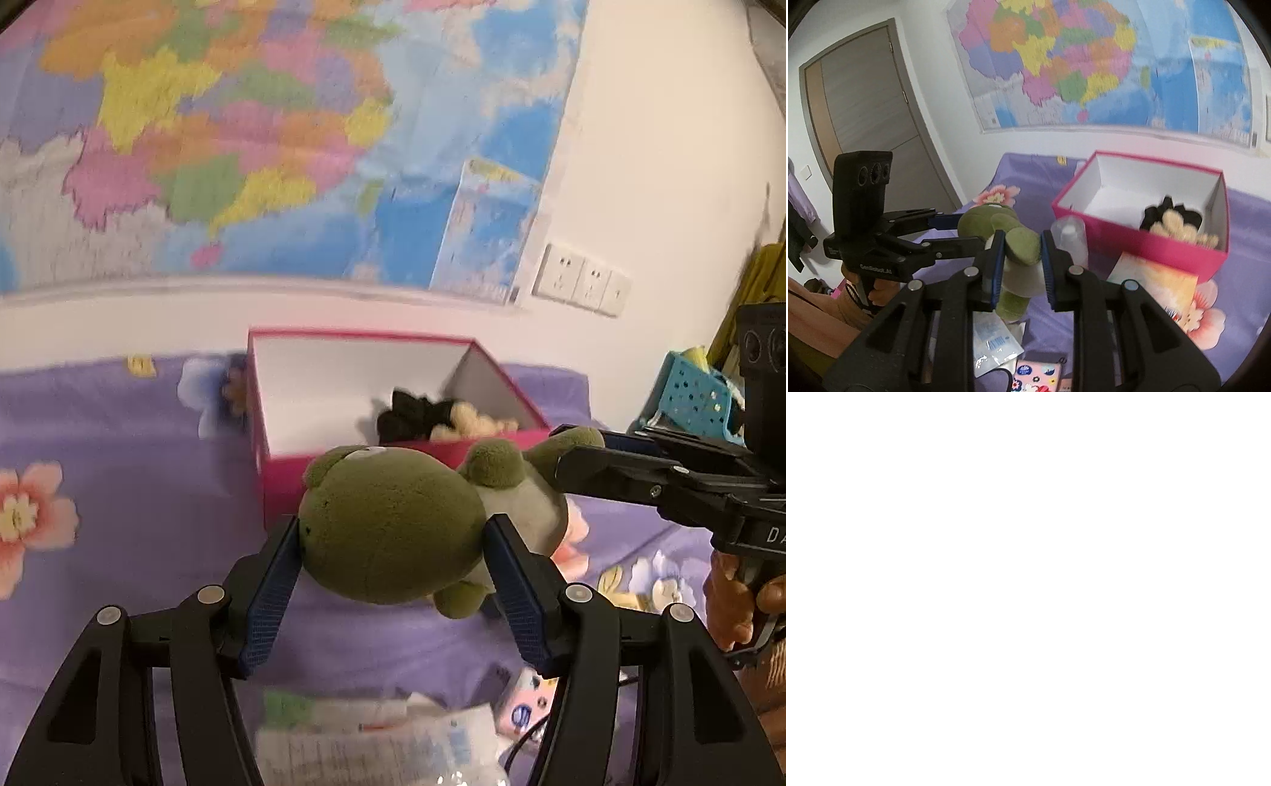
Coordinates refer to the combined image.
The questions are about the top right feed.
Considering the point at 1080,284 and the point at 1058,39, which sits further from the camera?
the point at 1058,39

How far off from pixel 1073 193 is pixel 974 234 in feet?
0.717

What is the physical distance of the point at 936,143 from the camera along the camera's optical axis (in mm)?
1364

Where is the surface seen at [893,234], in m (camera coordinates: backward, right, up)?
(-0.164, -0.144, -0.050)

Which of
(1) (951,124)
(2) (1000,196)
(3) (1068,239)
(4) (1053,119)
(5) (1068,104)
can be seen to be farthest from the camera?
(1) (951,124)

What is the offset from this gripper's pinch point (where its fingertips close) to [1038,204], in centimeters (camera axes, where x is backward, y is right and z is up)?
(-34.1, 3.8, -0.2)

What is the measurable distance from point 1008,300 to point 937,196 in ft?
4.959

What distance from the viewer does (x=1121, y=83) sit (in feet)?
0.960

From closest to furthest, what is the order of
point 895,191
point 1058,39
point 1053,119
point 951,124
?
point 1058,39
point 1053,119
point 951,124
point 895,191

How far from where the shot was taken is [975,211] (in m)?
0.180

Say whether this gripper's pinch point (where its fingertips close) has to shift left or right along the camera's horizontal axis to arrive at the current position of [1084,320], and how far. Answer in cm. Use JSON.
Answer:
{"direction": "right", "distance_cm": 2.0}

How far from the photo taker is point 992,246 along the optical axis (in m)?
0.101

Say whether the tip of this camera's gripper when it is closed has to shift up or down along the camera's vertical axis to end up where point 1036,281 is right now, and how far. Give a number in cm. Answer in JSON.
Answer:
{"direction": "down", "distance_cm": 2.6}

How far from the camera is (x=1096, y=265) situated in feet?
0.895

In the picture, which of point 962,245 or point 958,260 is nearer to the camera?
point 962,245

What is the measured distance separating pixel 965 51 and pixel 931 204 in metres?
1.232

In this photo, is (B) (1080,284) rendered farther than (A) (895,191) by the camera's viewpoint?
No

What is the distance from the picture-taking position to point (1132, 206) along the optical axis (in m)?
0.336

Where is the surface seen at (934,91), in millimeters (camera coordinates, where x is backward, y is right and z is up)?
(-968, -567, 624)

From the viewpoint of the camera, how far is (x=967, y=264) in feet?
1.170

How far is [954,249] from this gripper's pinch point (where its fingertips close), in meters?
0.060

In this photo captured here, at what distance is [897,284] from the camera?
16.1 centimetres

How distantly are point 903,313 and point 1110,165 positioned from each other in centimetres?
41.1

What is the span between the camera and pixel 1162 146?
0.299 m

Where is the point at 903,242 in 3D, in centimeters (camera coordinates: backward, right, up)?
(-12.7, -9.9, -4.4)

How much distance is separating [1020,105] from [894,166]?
115.4 cm

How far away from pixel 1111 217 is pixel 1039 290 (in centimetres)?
27.9
